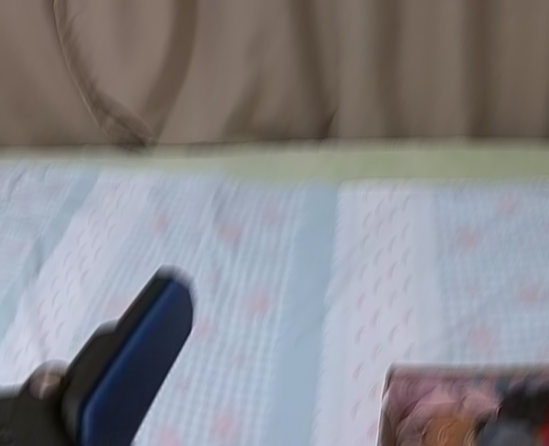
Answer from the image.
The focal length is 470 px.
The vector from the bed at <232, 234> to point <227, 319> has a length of eighteen centimetres.
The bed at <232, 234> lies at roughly eighty-four centimetres from the camera.
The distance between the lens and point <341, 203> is eighty-five centimetres.
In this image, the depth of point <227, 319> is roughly seventy-two centimetres.
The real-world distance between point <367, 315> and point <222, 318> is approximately twenty-two centimetres.
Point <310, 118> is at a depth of one hundred centimetres.
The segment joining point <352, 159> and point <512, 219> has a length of thirty-five centimetres.
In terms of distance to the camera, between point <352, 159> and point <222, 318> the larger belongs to point <352, 159>.
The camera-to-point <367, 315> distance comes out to sixty-eight centimetres.
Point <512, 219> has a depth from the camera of seventy-four centimetres.
